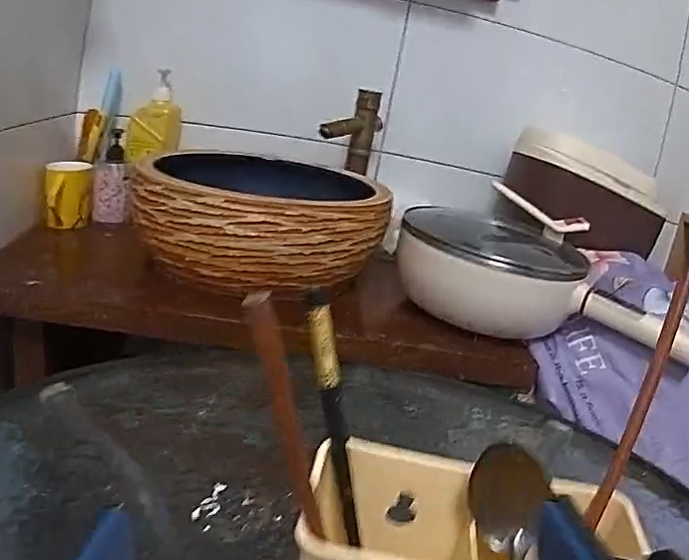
estimated depth of the black chopstick at <332, 416> (cm) = 25
estimated depth of the woven basin at <262, 232> (cm) = 75
estimated depth of the point at <675, 523> (cm) = 49
estimated depth of the point at <590, 312> (cm) = 80
estimated depth of the white pan at <492, 277> (cm) = 77
